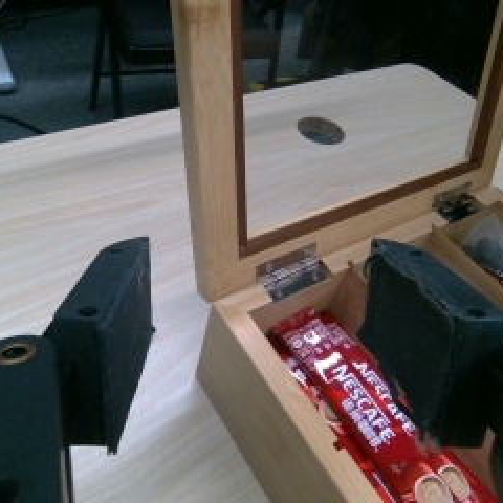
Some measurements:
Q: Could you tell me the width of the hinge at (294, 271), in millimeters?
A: 18 millimeters
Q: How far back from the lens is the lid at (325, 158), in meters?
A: 0.229 meters
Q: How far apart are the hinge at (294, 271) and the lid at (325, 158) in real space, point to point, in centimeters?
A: 5.9 centimeters
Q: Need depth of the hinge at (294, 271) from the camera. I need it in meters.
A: 0.234 meters
